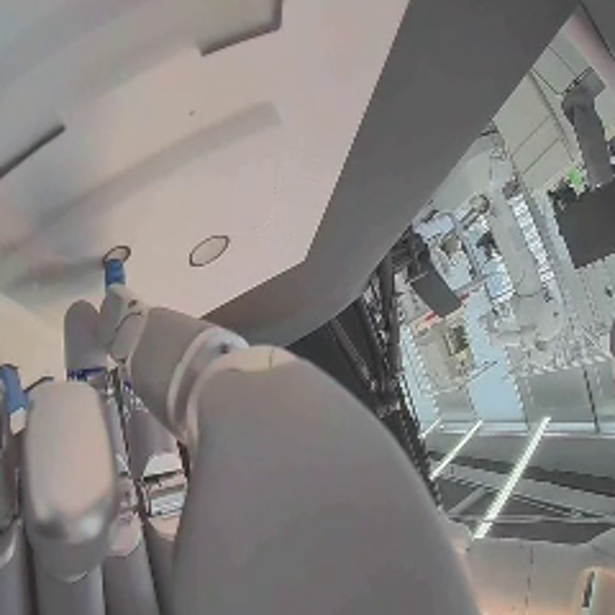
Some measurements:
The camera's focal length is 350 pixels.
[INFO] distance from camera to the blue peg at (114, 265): 12 cm
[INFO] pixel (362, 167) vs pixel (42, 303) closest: Pixel (42, 303)
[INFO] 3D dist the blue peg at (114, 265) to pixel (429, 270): 302 cm
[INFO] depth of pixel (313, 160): 17 cm
